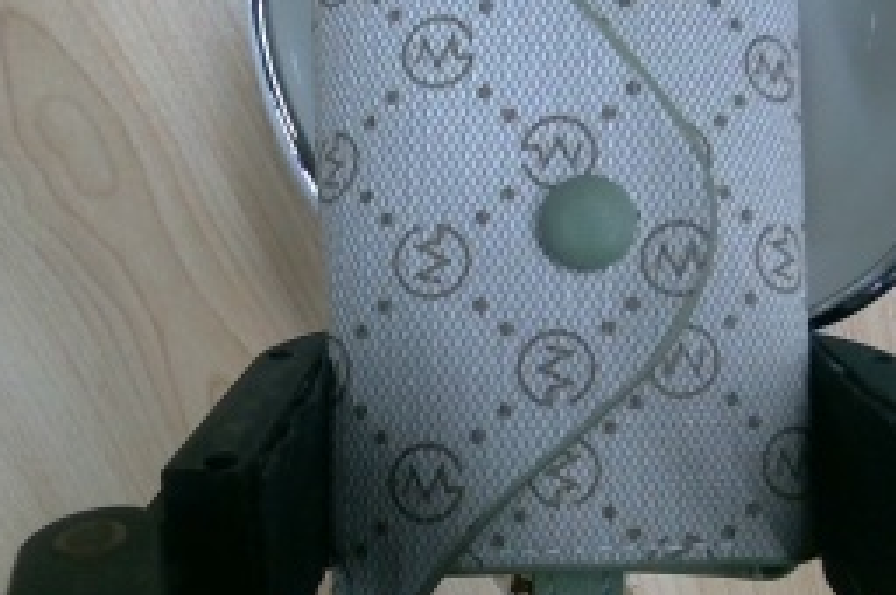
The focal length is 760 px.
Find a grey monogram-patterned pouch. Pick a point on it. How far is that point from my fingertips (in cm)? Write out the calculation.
Where the fingertips would meet: at (562, 379), depth ≈ 11.2 cm
Grey monogram-patterned pouch: at (561, 131), depth ≈ 7.7 cm
Ahead = object depth − fingertip depth = 7.7 − 11.2 = -3.5 cm
Right of the fingertips ≈ -0.3 cm
Down from the fingertips ≈ -2.7 cm
Straight-line distance = √(ahead² + right² + down²) = √((-3.5)² + (-0.3)² + (-2.7)²) = 4.4 cm
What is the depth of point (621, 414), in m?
0.077
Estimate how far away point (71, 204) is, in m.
0.181
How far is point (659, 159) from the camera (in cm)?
7.8
